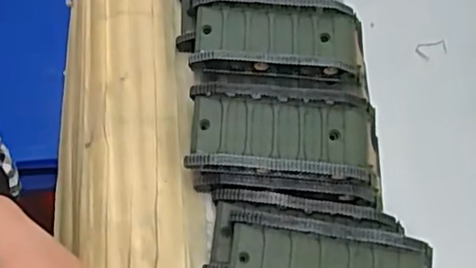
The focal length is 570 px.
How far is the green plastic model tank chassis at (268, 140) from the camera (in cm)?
29.5
